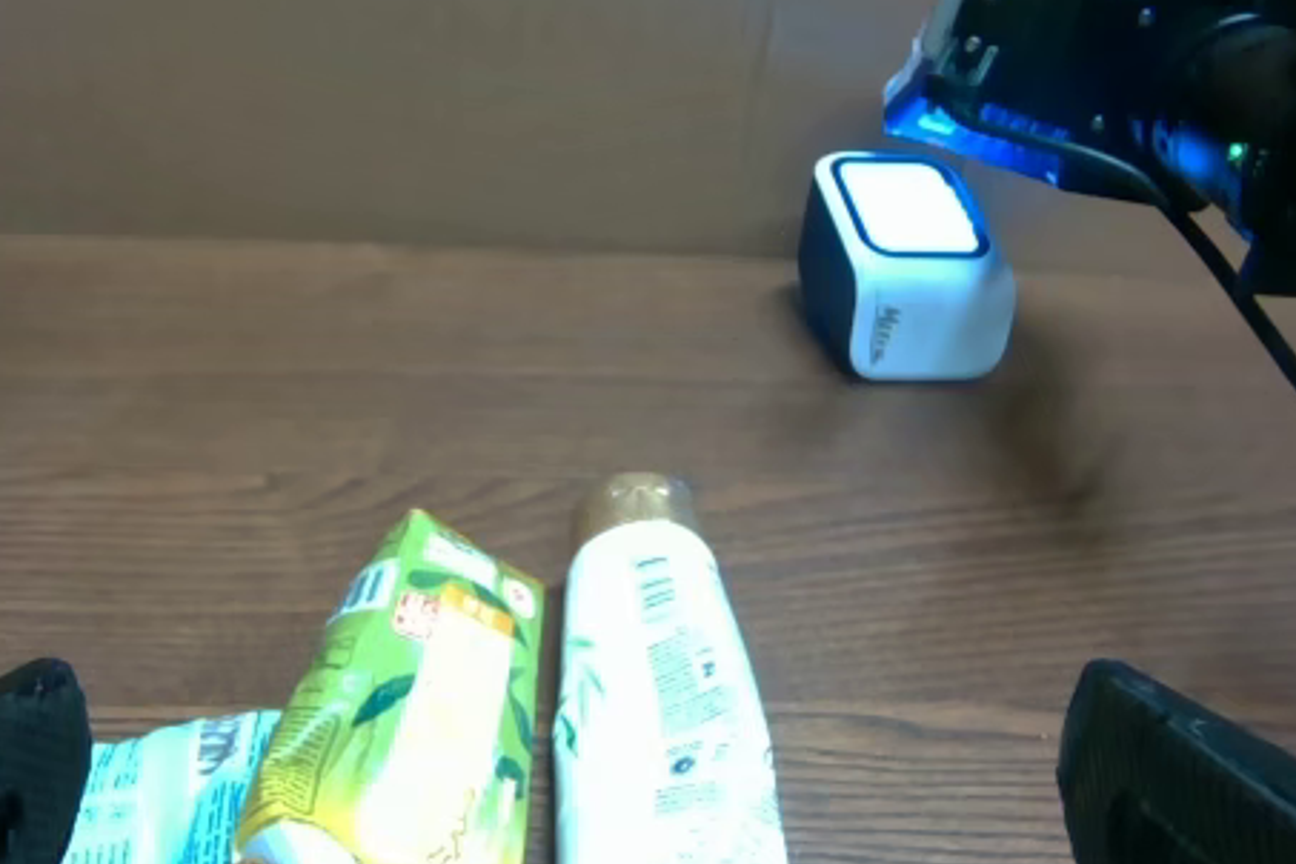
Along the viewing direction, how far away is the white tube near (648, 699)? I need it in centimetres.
25.8 centimetres.
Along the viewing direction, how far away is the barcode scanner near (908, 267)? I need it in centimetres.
47.8 centimetres.
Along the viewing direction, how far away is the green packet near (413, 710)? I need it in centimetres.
24.2 centimetres.
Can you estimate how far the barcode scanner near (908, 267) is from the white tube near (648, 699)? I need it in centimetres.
30.7 centimetres.
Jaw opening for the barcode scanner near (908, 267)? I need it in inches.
4.4 inches.
